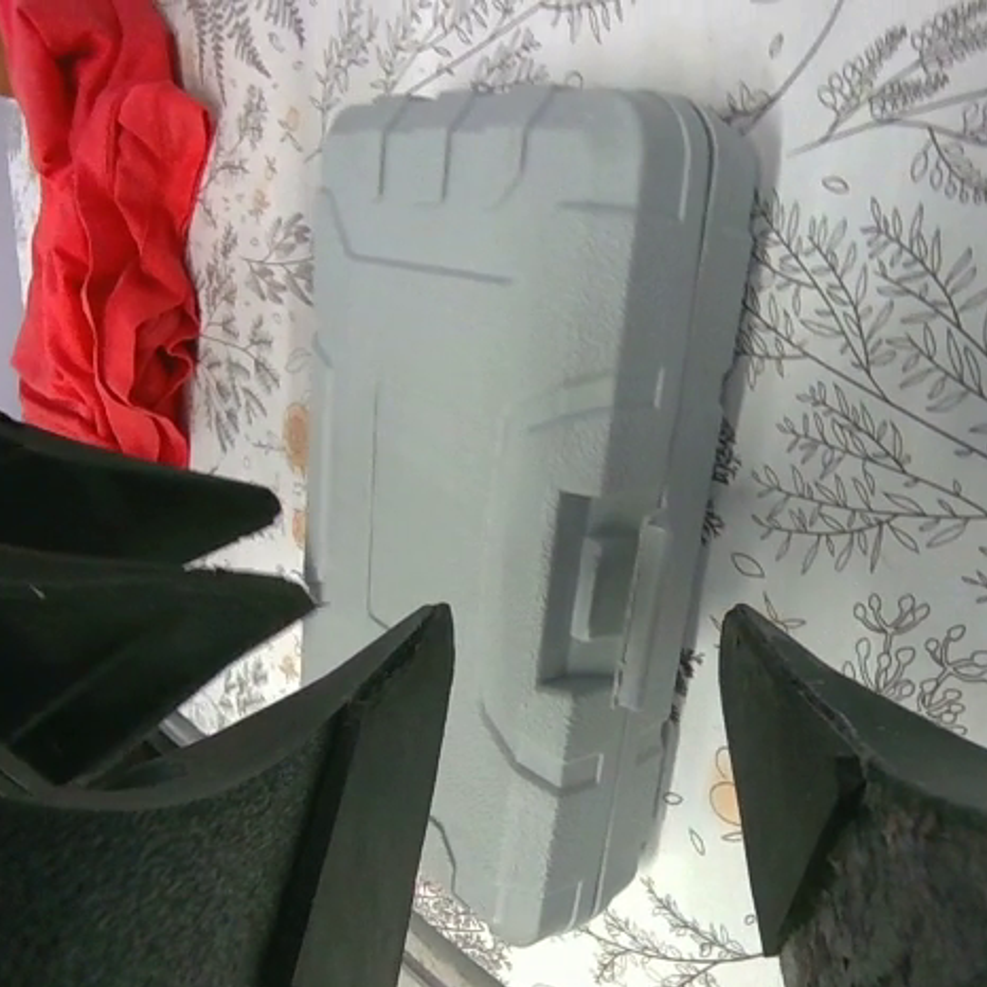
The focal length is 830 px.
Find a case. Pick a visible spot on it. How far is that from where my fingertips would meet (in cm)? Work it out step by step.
Where the fingertips would meet: pixel (583, 622), depth ≈ 14.9 cm
Case: pixel (534, 248), depth ≈ 16.0 cm
Forward = object depth - fingertip depth = 16.0 - 14.9 = 1.1 cm
Right of the fingertips ≈ -1.0 cm
Down from the fingertips ≈ -7.0 cm
Distance = sqrt(forward^2 + right^2 + down^2) = sqrt(1.1^2 + (-1.0)^2 + (-7.0)^2) = 7.2 cm
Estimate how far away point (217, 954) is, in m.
0.06
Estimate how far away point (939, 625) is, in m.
0.16
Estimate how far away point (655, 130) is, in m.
0.15
